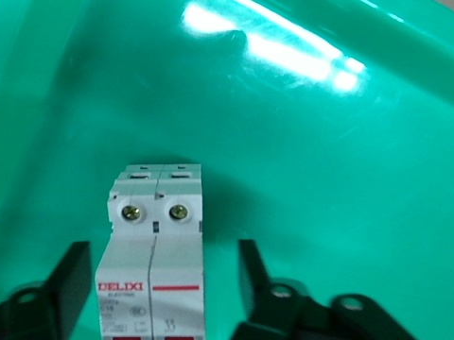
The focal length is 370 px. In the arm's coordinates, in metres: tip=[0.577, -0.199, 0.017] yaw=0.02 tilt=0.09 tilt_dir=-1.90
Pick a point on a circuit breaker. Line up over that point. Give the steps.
Circuit breaker: pixel (155, 257)
Spot straight below the gripper: (163, 255)
Error right in the picture ≈ 0.000 m
Error up in the picture ≈ 0.019 m
Picture right, in the arm's axes = (cos(yaw), sin(yaw)) = (cos(0.02), sin(0.02)) = (1.000, 0.020)
Picture up, in the arm's axes = (-sin(yaw), cos(yaw)) = (-0.020, 1.000)
Move = error right × picture right + error up × picture up = 0.000 × (1.000, 0.020) + 0.019 × (-0.020, 1.000) = (0.000, 0.019) m
Target = tip + move = (0.577, -0.199) + (0.000, 0.019) = (0.577, -0.180) m
Length of the move = √(0.000² + 0.019²) = 0.019 m
Lined up before moving (within 0.02 m)? 0.019 < 0.02, so yes
